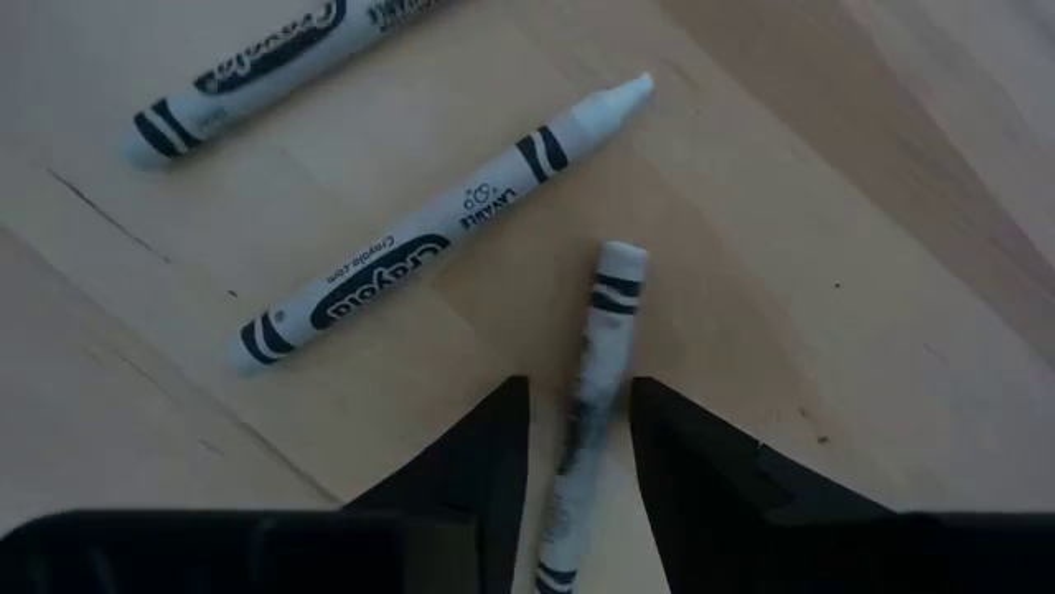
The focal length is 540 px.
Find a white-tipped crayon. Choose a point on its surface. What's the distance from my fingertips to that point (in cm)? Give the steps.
Where the fingertips would meet: pixel (585, 390), depth ≈ 10.9 cm
White-tipped crayon: pixel (581, 129), depth ≈ 8.9 cm
Ahead = object depth - fingertip depth = 8.9 - 10.9 = -2.0 cm
Right of the fingertips ≈ -0.3 cm
Down from the fingertips ≈ -4.7 cm
Straight-line distance = √(ahead² + right² + down²) = √((-2.0)² + (-0.3)² + (-4.7)²) = 5.1 cm
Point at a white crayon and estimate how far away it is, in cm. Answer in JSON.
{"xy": [335, 32], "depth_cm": 8.5}
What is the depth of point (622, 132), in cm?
9.2
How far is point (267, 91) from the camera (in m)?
0.086
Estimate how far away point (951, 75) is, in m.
0.094
